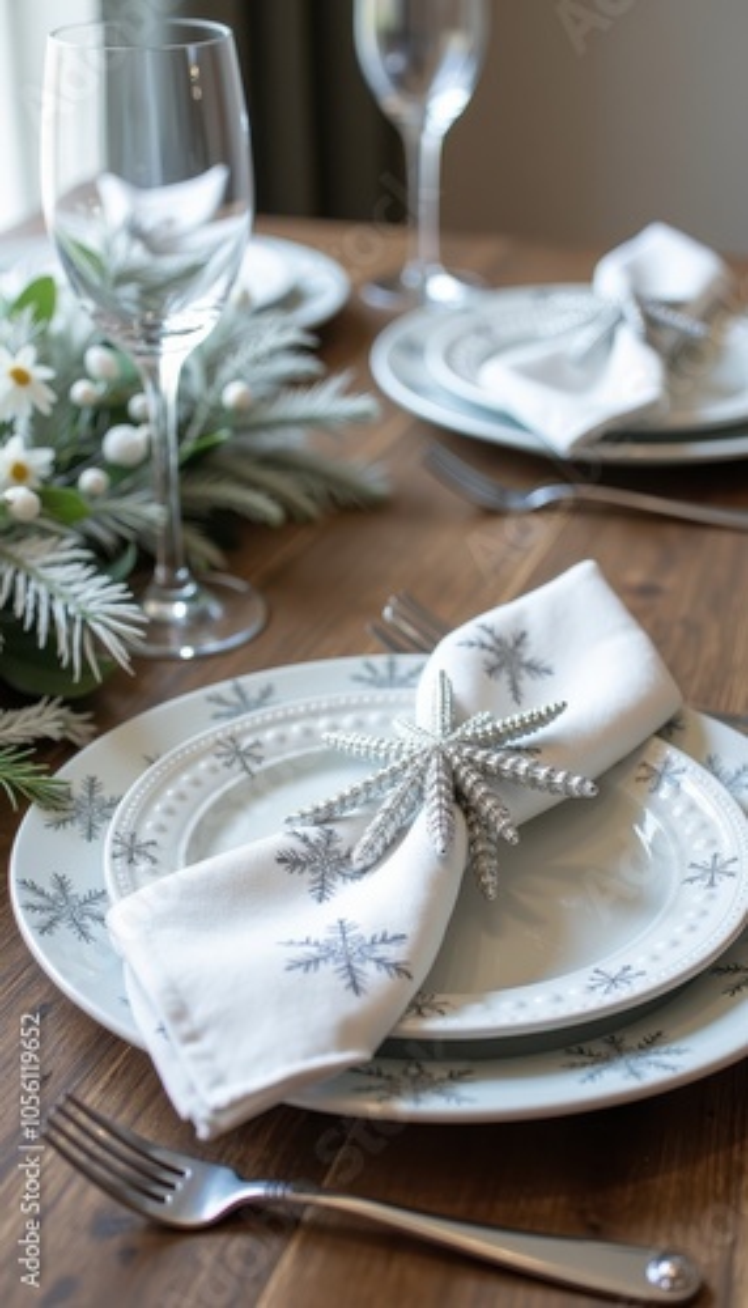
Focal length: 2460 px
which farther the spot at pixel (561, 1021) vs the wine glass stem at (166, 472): the wine glass stem at (166, 472)
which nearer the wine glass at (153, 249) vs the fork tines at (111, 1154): the fork tines
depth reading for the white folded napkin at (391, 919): 27.7 in
